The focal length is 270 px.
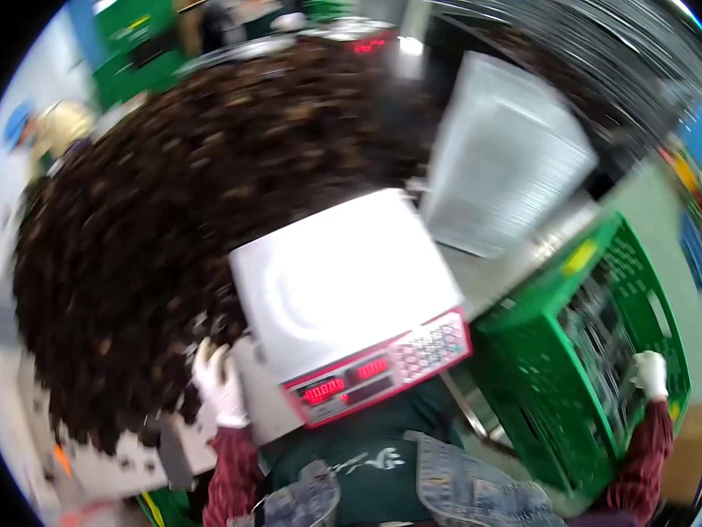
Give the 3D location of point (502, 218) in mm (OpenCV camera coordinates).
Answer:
(261, -81, 412)

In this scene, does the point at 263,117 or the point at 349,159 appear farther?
the point at 349,159

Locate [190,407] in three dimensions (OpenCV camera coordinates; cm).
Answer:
(-32.2, 27.2, 40.1)

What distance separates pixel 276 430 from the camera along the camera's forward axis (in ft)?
1.350

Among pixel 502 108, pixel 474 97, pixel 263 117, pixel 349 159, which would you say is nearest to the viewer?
pixel 502 108

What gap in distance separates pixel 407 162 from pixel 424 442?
0.549 meters

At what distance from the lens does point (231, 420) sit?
0.366 metres

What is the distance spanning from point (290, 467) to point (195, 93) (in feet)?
2.443

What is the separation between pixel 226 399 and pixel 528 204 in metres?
0.594

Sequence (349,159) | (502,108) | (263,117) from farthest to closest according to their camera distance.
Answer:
1. (349,159)
2. (263,117)
3. (502,108)

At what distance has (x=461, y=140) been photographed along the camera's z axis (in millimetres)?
381

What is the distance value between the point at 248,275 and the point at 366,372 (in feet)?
0.759

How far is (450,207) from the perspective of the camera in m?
0.478

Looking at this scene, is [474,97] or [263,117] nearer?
[474,97]

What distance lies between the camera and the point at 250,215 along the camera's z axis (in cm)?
49.7

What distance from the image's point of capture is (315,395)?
14.57 inches

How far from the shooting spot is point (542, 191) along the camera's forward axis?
319 mm

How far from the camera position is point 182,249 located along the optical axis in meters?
0.467

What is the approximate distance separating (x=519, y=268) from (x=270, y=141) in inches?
23.63

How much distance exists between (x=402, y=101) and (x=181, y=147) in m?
0.497

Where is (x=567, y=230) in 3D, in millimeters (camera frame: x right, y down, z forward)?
(586, -101, 556)

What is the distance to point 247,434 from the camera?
384 mm
